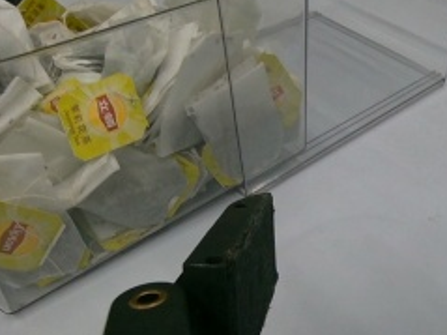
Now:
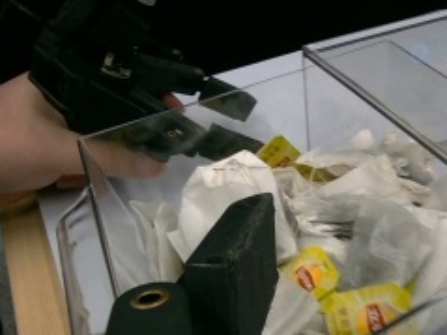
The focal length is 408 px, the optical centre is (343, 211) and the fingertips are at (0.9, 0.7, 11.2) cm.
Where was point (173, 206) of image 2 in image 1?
out of view
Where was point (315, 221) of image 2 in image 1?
[70, 57]
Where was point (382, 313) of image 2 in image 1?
[111, 101]
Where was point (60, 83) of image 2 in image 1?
out of view
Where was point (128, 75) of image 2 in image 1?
out of view
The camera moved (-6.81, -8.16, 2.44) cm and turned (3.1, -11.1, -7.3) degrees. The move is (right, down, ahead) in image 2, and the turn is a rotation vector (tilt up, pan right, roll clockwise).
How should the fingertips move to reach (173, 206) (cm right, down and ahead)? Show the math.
Match in image 1: out of view, so can't triangulate
Depth by eye ≈ 21.1 cm
Right of the camera = (x − centre x) × depth ÷ focal length = (173 − 343) × 21.1 ÷ 408 = -8.8 cm
Down from the camera = (y − centre y) × depth ÷ focal length = (206 − 211) × 21.1 ÷ 408 = -0.3 cm
Offset = (right, down, depth) − fingertips = (-8.8, -0.3, 21.1) − (0.9, 0.7, 11.2) = (-9.7, -1.0, 9.9) cm
Between the fingers? no
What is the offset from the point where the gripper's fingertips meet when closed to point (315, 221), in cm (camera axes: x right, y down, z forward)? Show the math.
Match in image 1: (70, 57)
Lens distortion: small
Without the rotation = (70, 57) rotated by (-3.1, 11.1, 7.3) degrees = (193, 70)
Parallax in y = 70 − 221 = -151 px
Pixels from centre = 70 − 211 = -141 px
Depth = (focal length × move down − pixels from centre × move ahead) ÷ parallax = (408 × (-8.16) − (-141) × 2.44) ÷ (-151) = (-3329.28 − (-344.04)) ÷ (-151) = -2985.24 ÷ (-151) = 19.8 cm
Right of the camera = (x − centre x) × depth ÷ focal length = (315 − 343) × 19.8 ÷ 408 = -1.4 cm
Down from the camera = (y − centre y) × depth ÷ focal length = (221 − 211) × 19.8 ÷ 408 = 0.5 cm
Offset = (right, down, depth) − fingertips = (-1.4, 0.5, 19.8) − (0.9, 0.7, 11.2) = (-2.3, -0.2, 8.6) cm
Between the fingers? no
